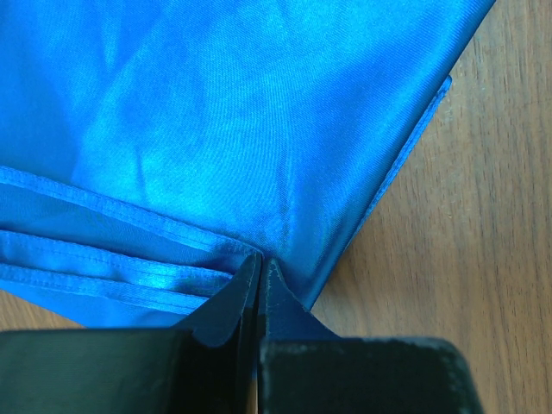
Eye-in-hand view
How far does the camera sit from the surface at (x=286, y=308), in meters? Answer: 0.089
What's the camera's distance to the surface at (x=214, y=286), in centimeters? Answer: 15.3
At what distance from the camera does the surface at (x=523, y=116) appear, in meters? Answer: 0.117
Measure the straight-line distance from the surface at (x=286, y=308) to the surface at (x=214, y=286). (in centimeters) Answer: 7.2
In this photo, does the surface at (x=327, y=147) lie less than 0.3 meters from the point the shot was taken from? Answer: yes
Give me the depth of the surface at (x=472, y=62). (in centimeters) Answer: 11.6
